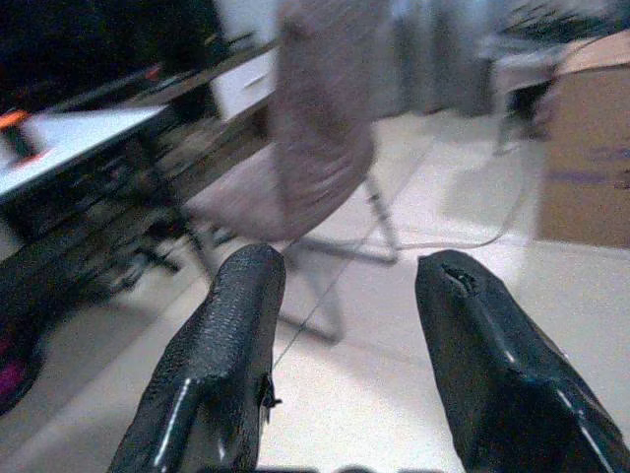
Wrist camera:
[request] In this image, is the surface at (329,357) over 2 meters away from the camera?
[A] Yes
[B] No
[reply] B
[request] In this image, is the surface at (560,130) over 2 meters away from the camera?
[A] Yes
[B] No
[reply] B
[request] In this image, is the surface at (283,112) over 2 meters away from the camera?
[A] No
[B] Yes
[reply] A
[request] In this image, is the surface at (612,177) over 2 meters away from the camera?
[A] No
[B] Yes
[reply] A
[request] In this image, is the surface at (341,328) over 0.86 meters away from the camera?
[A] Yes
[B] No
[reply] A
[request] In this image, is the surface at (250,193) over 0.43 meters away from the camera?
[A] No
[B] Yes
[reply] B
